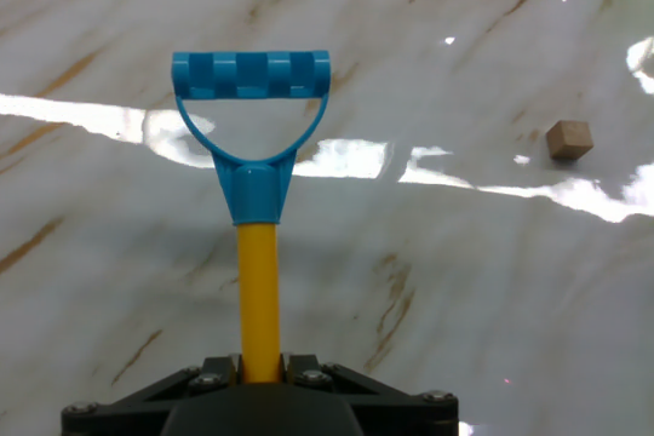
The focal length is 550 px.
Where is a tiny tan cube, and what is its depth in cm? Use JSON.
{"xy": [569, 137], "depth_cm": 36.1}
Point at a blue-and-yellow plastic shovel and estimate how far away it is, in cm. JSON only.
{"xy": [219, 74], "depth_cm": 18.2}
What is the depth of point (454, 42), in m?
0.407
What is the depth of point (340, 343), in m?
0.314
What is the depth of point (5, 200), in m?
0.330
